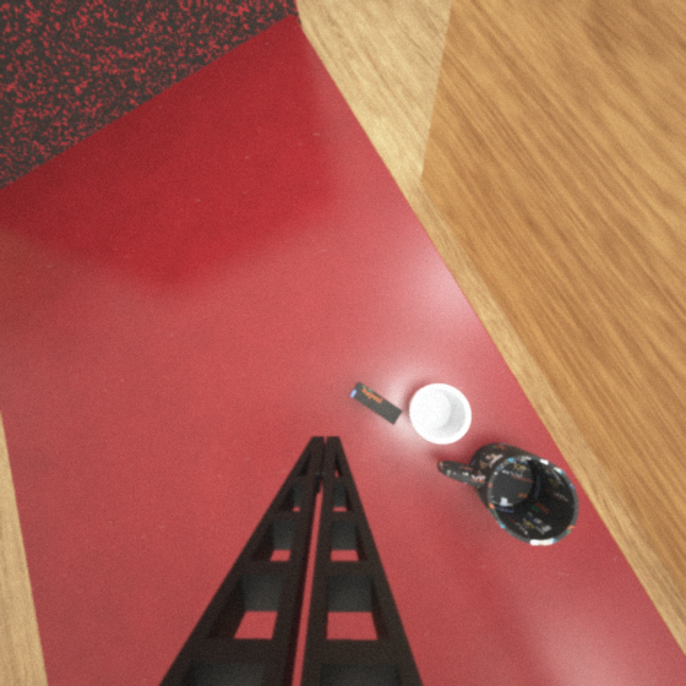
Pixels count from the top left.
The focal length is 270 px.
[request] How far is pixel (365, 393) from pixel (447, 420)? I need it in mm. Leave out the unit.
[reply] 103
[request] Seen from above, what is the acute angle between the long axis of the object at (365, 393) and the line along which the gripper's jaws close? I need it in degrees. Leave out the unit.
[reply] 34
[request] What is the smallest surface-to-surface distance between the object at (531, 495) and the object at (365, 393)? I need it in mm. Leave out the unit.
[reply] 61
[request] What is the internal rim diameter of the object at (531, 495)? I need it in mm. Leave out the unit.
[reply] 69
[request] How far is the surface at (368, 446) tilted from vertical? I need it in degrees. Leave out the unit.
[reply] 90
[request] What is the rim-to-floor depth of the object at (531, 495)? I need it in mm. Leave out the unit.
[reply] 65
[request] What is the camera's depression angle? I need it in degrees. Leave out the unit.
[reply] 78
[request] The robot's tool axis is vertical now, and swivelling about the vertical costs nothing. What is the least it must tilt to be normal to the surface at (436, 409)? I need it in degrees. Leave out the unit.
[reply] 0
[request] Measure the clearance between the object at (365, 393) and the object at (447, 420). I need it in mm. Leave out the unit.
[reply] 8
